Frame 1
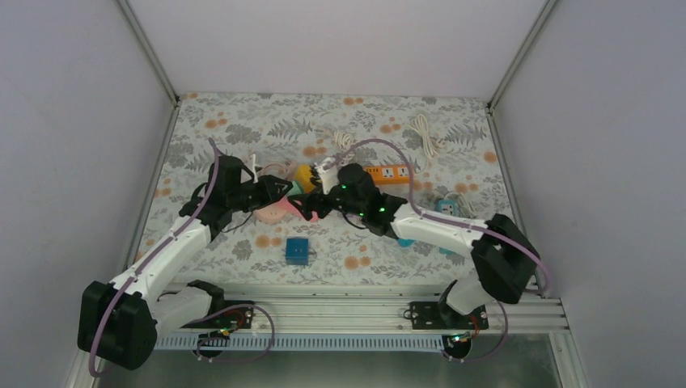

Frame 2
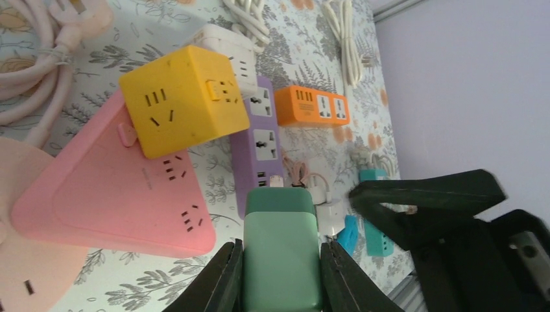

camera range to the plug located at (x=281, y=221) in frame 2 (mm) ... 100
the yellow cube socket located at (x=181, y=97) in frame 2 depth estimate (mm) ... 174
